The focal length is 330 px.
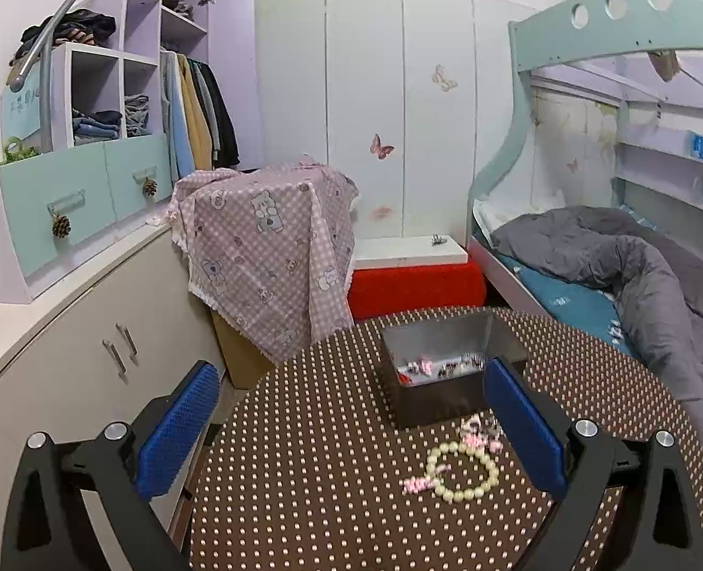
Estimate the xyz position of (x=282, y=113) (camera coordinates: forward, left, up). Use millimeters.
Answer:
(1462, 347, 862)

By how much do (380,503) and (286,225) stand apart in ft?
2.821

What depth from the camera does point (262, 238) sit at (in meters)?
0.995

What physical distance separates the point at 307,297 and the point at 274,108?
103.3 centimetres

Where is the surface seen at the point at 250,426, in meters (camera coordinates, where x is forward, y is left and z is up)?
(0.315, 0.107, -0.151)

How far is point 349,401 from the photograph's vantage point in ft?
1.143

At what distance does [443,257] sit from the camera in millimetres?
1513

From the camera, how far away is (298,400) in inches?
13.85

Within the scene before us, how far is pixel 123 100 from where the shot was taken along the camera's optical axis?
0.691 meters

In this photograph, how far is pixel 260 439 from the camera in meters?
0.299

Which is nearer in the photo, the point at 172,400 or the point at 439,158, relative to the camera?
the point at 172,400

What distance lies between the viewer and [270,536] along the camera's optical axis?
0.202 metres

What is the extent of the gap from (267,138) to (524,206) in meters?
1.479

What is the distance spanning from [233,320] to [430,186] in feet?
3.947

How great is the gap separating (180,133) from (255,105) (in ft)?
1.771

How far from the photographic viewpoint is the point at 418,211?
172.5 centimetres

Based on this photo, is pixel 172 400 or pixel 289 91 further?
pixel 289 91

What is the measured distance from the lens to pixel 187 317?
0.997m

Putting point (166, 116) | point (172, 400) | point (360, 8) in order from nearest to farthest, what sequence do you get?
point (172, 400) → point (166, 116) → point (360, 8)

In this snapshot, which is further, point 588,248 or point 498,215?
point 498,215

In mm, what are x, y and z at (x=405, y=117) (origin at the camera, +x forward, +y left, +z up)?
(1495, -275, 853)

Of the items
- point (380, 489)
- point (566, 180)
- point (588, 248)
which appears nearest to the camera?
point (380, 489)

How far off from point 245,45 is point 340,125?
0.657 meters
